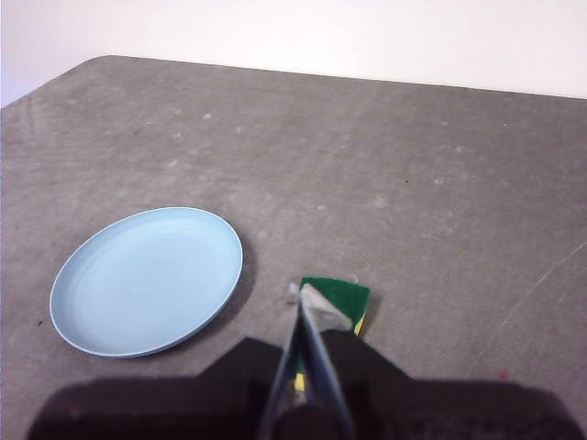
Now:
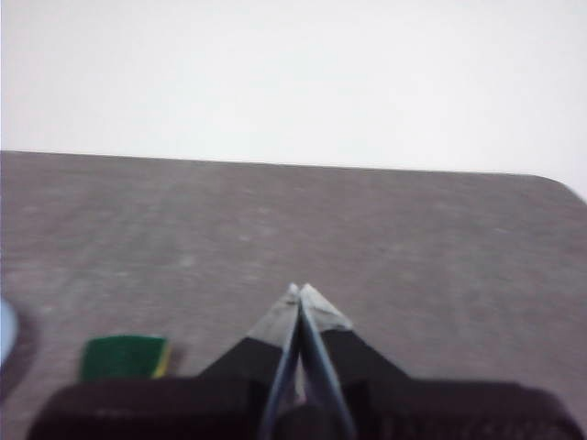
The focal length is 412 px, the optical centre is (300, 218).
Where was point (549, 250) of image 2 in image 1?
out of view
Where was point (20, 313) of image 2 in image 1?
[240, 235]
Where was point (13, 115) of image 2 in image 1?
[219, 31]
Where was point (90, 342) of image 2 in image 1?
[301, 276]
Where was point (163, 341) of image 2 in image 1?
[368, 290]
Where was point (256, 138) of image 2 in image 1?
[456, 57]
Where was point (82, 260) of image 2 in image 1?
[286, 189]
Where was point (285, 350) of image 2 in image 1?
on the gripper
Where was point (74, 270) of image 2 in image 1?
[281, 198]
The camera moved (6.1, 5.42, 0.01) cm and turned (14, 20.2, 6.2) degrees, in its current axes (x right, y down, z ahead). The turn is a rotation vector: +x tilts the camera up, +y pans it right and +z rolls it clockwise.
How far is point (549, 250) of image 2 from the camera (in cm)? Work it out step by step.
Match in image 1: out of view, so can't triangulate
Depth by eye ≈ 57.9 cm
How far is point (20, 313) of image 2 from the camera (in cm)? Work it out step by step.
Match in image 1: (240, 235)
Lens distortion: small
Corrected for the turn = (240, 235) rotated by (-14, -20.2, -6.2) degrees = (78, 366)
Shift in x = 78 − 20 = 58 px
Pixels from centre = 78 − 300 = -222 px
Depth = (focal length × move right − pixels from centre × move ahead) ÷ shift = (412 × 6.1 − (-222) × 0.01) ÷ 58 = (2513.2 − (-2.22)) ÷ 58 = 2515.42 ÷ 58 = 43.4 cm
